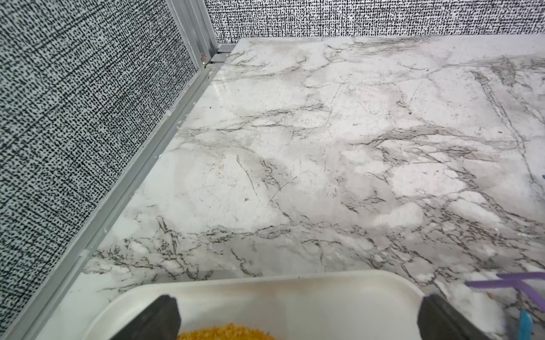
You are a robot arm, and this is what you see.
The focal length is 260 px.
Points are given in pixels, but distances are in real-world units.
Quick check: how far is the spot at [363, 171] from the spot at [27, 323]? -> ~33 cm
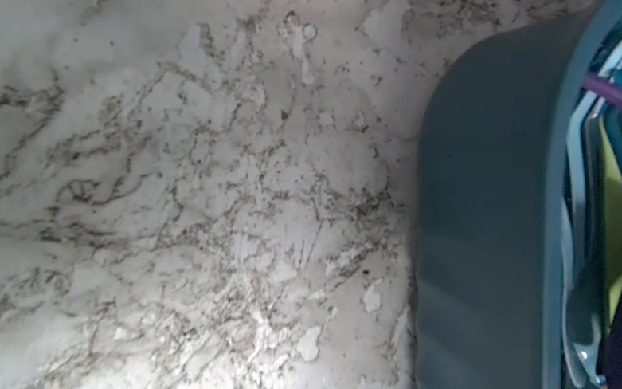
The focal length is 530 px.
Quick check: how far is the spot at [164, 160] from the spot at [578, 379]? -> ~15 cm
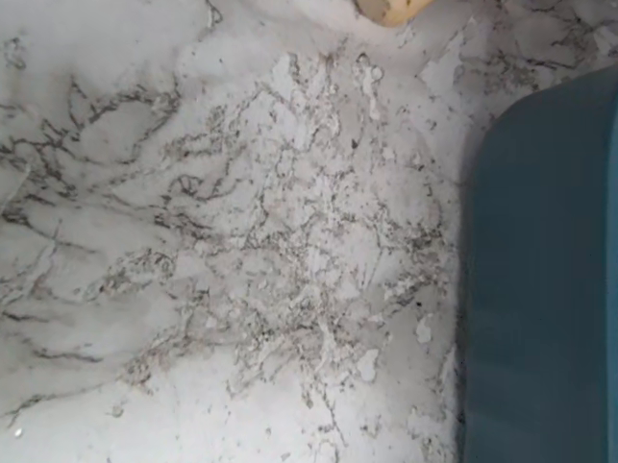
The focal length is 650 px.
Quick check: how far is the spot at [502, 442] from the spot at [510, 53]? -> ~13 cm
